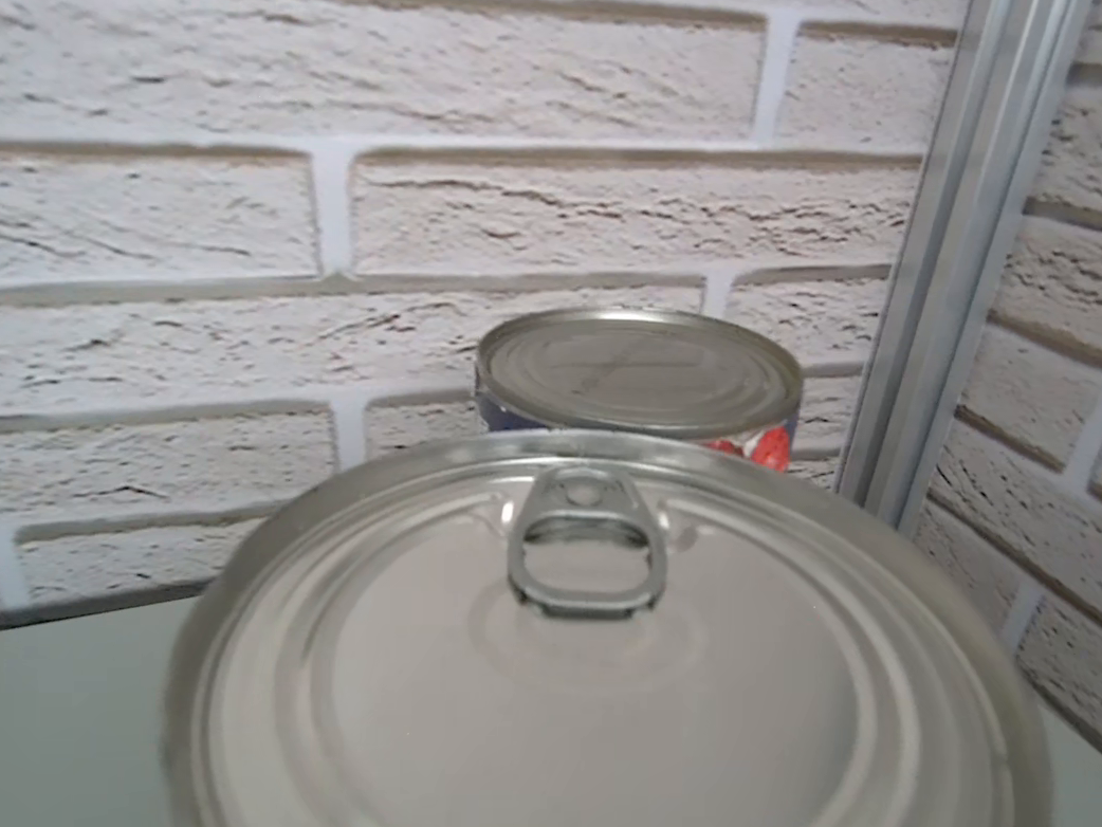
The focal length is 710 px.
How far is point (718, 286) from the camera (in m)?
0.335
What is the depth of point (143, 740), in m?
0.200
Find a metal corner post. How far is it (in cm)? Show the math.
Position in the image: (951, 208)
Opposite edges: (921, 172), (1023, 206)
Size in pixels = √((1023 − 921)² + (206 − 172)²) = 108 px
True size ≈ 4.6 cm
Distance from the camera = focal length × true size / size in pixels = 710 × 4.6 / 108 = 30.2 cm
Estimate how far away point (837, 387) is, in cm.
38.3
